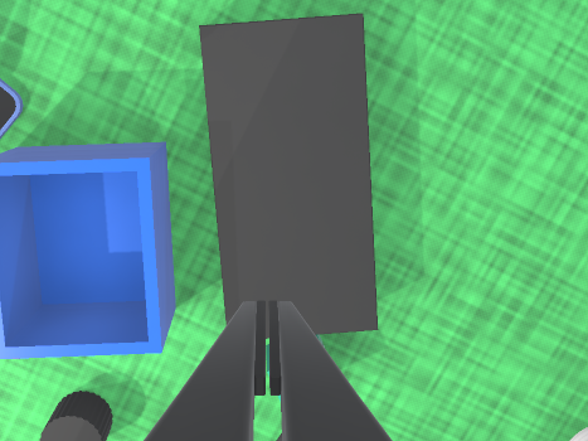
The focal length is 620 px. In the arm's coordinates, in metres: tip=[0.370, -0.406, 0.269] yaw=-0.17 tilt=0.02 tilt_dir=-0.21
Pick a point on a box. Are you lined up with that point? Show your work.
Box: pixel (292, 166)
Going straight down, the gripper lands at: (259, 173)
Offset right in the image ≈ 0.020 m
Offset up in the image ≈ 0.004 m
Image right, in the arm's axes = (cos(yaw), sin(yaw)) = (cos(-0.17), sin(-0.17)) = (0.986, -0.169)
Image up, in the arm's axes = (-sin(yaw), cos(yaw)) = (0.169, 0.986)
Move = offset right × image right + offset up × image up = 0.020 × (0.986, -0.169) + 0.004 × (0.169, 0.986) = (0.020, 0.001) m
Goal = tip + move = (0.370, -0.406) + (0.020, 0.001) = (0.390, -0.405) m
Distance to move = √(0.020² + 0.001²) = 0.02002 m
Lined up (within 0.02 m)? 0.02002 ≥ 0.02, so no
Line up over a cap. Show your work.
Cap: pixel (77, 431)
Going straight down, the gripper lands at: (259, 173)
Offset right in the image ≈ -0.119 m
Offset up in the image ≈ -0.170 m
Image right, in the arm's axes = (cos(yaw), sin(yaw)) = (cos(-0.17), sin(-0.17)) = (0.986, -0.169)
Image up, in the arm's axes = (-sin(yaw), cos(yaw)) = (0.169, 0.986)
Move = offset right × image right + offset up × image up = -0.119 × (0.986, -0.169) + (-0.170) × (0.169, 0.986) = (-0.146, -0.148) m
Goal = tip + move = (0.370, -0.406) + (-0.146, -0.148) = (0.224, -0.554) m
Distance to move = √((-0.146)² + (-0.148)²) = 0.208 m
Lined up before the move (within 0.02 m)? 0.208 ≥ 0.02, so no
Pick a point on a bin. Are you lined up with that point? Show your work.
Bin: pixel (77, 250)
Going straight down, the gripper lands at: (259, 173)
Offset right in the image ≈ -0.120 m
Offset up in the image ≈ -0.056 m
Image right, in the arm's axes = (cos(yaw), sin(yaw)) = (cos(-0.17), sin(-0.17)) = (0.986, -0.169)
Image up, in the arm's axes = (-sin(yaw), cos(yaw)) = (0.169, 0.986)
Move = offset right × image right + offset up × image up = -0.120 × (0.986, -0.169) + (-0.056) × (0.169, 0.986) = (-0.128, -0.035) m
Goal = tip + move = (0.370, -0.406) + (-0.128, -0.035) = (0.242, -0.441) m
Distance to move = √((-0.128)² + (-0.035)²) = 0.133 m
Lined up (within 0.02 m)? 0.133 ≥ 0.02, so no
